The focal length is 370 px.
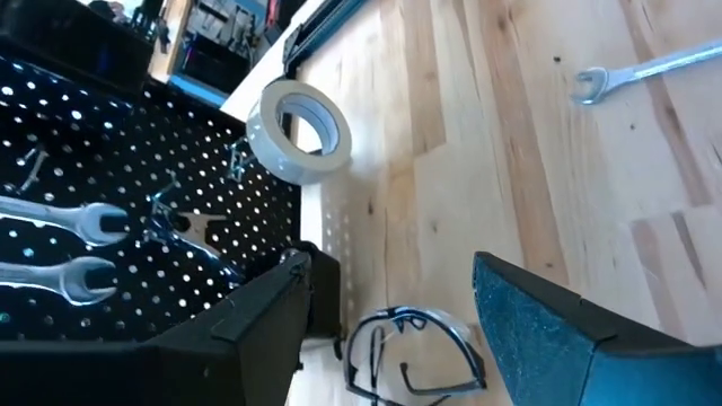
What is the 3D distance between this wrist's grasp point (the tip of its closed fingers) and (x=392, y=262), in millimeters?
282

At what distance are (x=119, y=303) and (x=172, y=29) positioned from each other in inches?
120.56

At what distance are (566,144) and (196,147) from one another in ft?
1.296

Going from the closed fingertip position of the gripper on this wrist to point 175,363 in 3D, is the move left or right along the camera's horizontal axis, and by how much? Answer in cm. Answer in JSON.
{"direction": "left", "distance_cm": 3.2}

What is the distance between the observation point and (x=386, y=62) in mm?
500

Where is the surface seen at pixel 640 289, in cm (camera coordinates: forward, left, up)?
(22.4, -17.2, -5.1)

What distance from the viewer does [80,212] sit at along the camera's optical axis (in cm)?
23.4

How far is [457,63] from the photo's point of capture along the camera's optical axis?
0.399 meters

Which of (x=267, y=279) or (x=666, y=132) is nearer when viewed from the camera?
(x=267, y=279)

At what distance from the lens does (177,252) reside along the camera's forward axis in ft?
1.227

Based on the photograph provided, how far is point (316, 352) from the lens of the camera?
1.447 feet

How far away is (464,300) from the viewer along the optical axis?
0.313 metres

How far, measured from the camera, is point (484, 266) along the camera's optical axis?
97 millimetres

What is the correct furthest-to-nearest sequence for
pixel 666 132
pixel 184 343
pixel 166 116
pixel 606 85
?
1. pixel 166 116
2. pixel 606 85
3. pixel 666 132
4. pixel 184 343

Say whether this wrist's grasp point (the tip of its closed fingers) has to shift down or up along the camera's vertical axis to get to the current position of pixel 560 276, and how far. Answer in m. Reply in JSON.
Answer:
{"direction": "down", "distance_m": 0.032}

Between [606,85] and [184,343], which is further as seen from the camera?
[606,85]

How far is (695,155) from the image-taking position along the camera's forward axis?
22.3cm

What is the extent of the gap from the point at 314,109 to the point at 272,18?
201.1cm

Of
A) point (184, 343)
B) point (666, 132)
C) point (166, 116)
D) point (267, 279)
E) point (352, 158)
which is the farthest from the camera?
point (352, 158)

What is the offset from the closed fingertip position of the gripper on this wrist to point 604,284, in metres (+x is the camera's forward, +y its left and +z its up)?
(0.129, -0.149, -0.033)

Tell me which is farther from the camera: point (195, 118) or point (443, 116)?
point (195, 118)

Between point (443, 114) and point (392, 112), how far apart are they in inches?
3.45

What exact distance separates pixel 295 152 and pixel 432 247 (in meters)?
0.167

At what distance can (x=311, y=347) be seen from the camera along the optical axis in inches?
17.56

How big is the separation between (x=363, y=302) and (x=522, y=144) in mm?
228

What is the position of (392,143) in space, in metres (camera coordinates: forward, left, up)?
(0.444, -0.034, 0.076)

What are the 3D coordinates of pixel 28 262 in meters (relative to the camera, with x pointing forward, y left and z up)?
(0.287, 0.266, -0.044)
